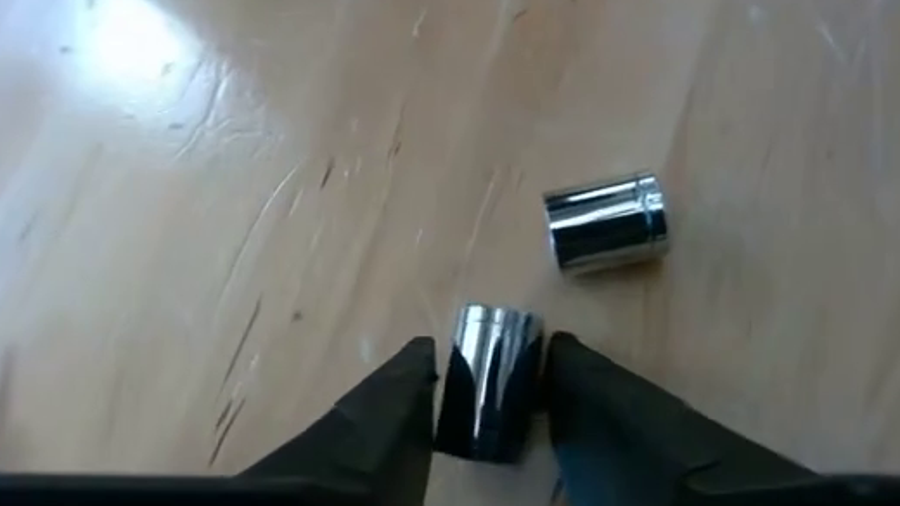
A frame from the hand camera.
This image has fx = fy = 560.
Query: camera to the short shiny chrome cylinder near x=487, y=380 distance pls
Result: About 8.4 cm
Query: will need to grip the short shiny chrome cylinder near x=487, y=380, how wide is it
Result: About 1.5 cm
